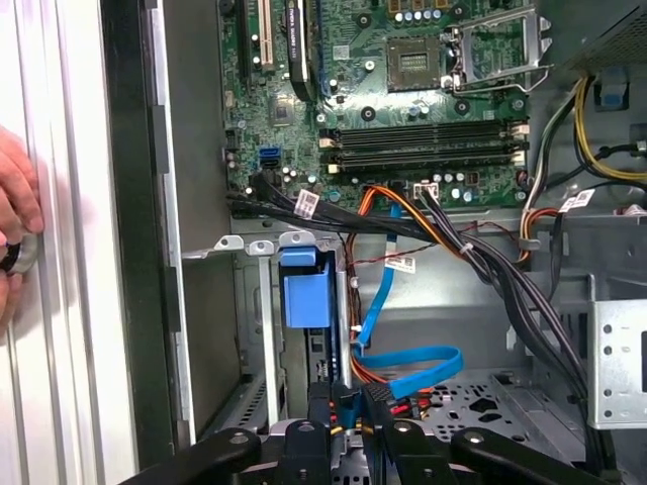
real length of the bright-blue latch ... 4 centimeters
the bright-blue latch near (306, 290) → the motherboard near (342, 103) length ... 19 centimeters
